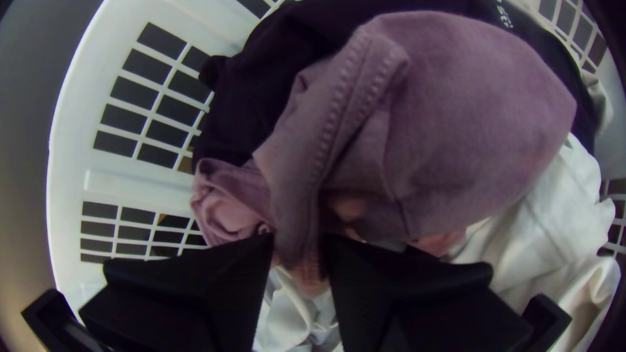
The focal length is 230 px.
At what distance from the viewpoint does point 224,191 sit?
0.410 feet

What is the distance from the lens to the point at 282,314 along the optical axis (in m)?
0.125

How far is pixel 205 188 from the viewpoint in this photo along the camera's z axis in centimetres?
13.1

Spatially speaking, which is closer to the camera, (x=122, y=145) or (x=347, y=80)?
(x=347, y=80)

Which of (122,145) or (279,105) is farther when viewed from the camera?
(122,145)

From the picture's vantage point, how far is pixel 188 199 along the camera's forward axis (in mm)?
198

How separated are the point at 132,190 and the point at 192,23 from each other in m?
0.141

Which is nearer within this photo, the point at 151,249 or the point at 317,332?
the point at 317,332

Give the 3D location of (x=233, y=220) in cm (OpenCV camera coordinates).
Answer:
(-4.1, 2.5, 13.8)

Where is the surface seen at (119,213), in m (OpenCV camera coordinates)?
(-0.158, 0.029, 0.153)

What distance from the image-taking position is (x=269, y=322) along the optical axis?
0.420 ft

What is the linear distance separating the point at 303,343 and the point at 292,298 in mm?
37

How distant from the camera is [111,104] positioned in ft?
0.363

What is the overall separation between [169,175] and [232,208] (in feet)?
0.275

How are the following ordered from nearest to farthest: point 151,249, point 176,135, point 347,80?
point 347,80, point 176,135, point 151,249

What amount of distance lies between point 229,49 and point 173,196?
13.8 cm

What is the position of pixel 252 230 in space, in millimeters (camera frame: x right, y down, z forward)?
(-28, 31, 136)

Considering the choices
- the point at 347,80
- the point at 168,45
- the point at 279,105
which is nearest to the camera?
the point at 347,80

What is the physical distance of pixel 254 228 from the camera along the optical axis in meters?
0.136

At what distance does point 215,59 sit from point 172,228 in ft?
0.543

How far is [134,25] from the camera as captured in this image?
9.1 centimetres

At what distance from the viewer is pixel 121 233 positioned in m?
0.161

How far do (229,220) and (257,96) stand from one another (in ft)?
0.269
